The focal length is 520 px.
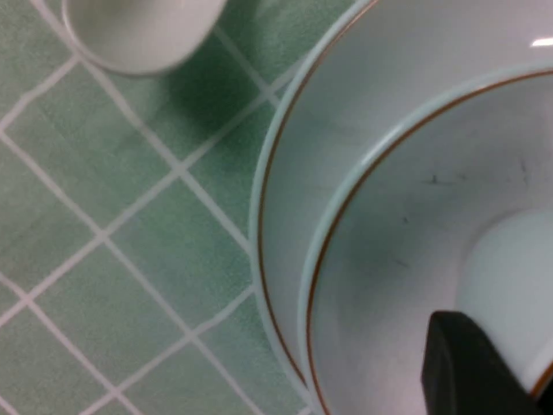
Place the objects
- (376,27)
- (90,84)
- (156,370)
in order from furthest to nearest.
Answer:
1. (156,370)
2. (90,84)
3. (376,27)

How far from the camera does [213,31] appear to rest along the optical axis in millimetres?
165

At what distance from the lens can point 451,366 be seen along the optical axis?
0.089 metres

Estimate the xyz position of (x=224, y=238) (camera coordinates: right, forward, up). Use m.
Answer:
(-0.018, 0.180, -0.011)

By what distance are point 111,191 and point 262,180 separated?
56 millimetres

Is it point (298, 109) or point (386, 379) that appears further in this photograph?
point (386, 379)

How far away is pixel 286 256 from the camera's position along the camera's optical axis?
0.543ft

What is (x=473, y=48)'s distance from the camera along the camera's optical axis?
15.2 cm

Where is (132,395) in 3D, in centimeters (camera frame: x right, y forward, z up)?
(-5.4, 19.7, -7.1)

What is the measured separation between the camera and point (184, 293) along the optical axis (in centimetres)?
18.6

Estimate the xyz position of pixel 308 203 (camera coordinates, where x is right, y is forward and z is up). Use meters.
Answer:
(0.010, 0.163, 0.001)

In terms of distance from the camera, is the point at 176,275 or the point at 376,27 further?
the point at 176,275

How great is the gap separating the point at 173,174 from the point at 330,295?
6.6 centimetres

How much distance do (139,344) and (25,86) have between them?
97 mm

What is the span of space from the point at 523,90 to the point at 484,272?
0.180 ft

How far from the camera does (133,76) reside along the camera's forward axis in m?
0.142

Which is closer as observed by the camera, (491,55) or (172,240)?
(491,55)

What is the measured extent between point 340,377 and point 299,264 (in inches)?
1.65

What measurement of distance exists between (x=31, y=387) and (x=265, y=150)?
13.1 cm

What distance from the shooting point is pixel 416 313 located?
0.172 meters

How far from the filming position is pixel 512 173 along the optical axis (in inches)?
6.31

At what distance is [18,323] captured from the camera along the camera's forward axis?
0.194 metres

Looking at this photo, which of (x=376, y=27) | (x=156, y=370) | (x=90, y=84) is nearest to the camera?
(x=376, y=27)
